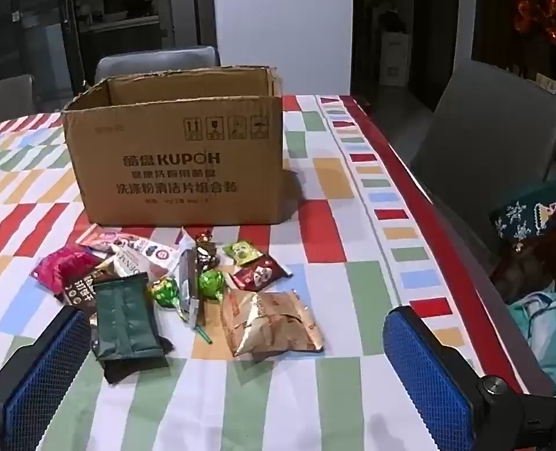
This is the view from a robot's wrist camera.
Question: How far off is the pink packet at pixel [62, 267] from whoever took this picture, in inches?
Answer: ~12.0 inches

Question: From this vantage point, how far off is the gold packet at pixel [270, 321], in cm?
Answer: ~25.9 centimeters

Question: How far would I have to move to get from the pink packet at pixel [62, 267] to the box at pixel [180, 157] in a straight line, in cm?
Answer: ~16.6 centimeters

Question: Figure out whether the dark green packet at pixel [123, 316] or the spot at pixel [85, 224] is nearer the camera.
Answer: the dark green packet at pixel [123, 316]

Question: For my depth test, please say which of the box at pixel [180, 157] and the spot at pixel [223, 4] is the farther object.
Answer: the spot at pixel [223, 4]

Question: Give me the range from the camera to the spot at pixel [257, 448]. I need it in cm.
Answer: ~21.2 centimeters

